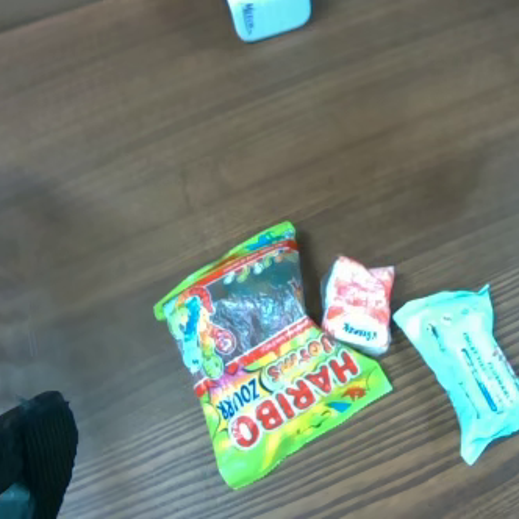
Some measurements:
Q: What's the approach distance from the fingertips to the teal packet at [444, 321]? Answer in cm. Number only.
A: 26.1
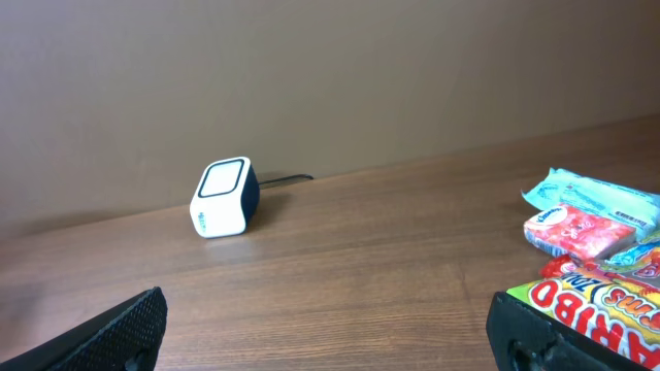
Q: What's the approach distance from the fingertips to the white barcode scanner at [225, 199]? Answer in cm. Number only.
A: 38.5
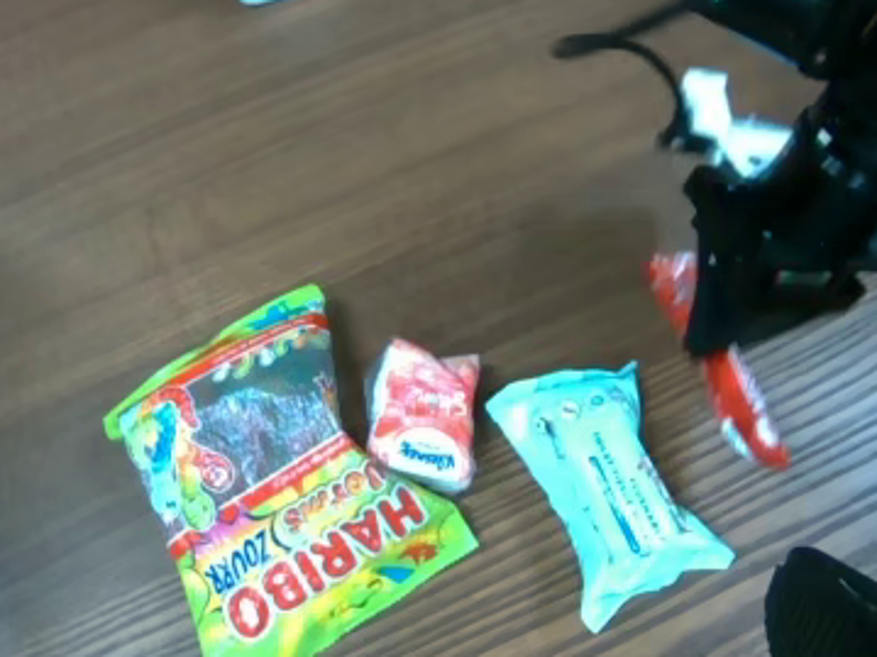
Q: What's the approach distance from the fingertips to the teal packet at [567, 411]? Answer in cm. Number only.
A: 27.0
